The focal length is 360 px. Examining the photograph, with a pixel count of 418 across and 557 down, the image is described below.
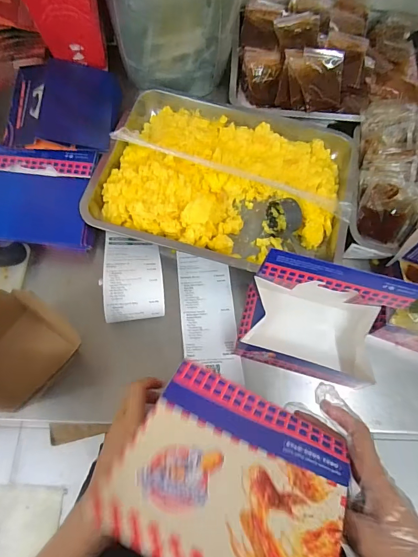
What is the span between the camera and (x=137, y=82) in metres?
0.650

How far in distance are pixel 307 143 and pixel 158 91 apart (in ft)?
0.917

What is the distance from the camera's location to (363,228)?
22.51 inches

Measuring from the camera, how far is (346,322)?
52.5cm

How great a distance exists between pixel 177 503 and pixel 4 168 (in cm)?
51.6

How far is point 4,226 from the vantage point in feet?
1.784

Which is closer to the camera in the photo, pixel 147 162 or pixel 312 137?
pixel 147 162

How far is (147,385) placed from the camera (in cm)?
39.9

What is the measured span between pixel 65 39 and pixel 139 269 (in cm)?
39.9

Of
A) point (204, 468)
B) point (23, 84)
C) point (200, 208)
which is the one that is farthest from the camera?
point (23, 84)

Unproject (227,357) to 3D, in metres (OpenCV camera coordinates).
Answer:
(0.026, 0.110, 0.514)

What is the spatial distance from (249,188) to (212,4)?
271 millimetres

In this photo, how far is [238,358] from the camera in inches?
20.20

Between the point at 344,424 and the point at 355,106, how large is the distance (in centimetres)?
55.1

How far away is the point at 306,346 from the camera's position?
0.556 meters

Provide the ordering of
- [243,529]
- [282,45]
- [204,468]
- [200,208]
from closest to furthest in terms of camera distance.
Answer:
[243,529], [204,468], [200,208], [282,45]

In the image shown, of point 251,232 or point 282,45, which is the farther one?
point 282,45

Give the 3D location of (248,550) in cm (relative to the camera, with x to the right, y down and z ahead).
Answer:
(2.7, 18.5, 25.4)

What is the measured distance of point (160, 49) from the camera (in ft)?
1.881

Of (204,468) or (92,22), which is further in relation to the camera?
(92,22)

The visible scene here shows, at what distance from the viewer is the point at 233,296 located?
55.4cm

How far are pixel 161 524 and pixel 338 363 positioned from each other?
0.346 m

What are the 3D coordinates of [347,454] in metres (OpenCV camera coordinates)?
(0.122, 0.156, 0.330)
